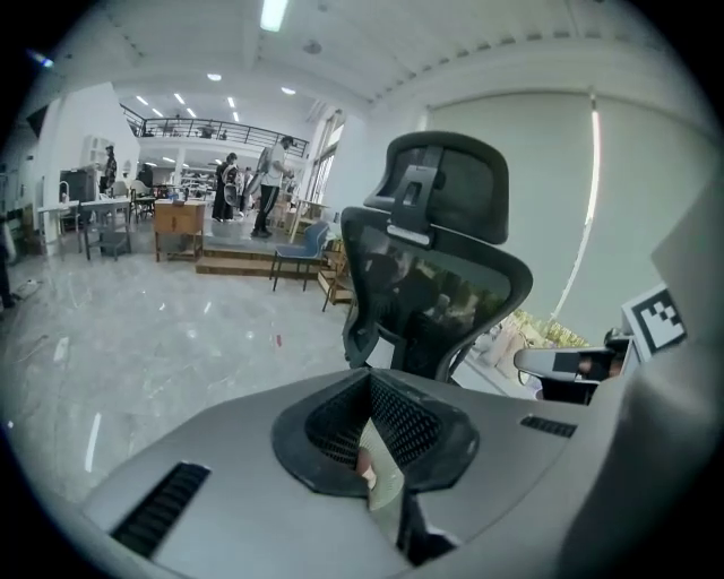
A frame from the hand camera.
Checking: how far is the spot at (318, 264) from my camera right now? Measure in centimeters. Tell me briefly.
The camera sees the spot at (318, 264) at a depth of 220.7cm.
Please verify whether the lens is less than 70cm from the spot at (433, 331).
Yes
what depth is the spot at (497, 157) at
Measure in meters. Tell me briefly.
The spot at (497, 157) lies at roughly 0.215m from the camera.
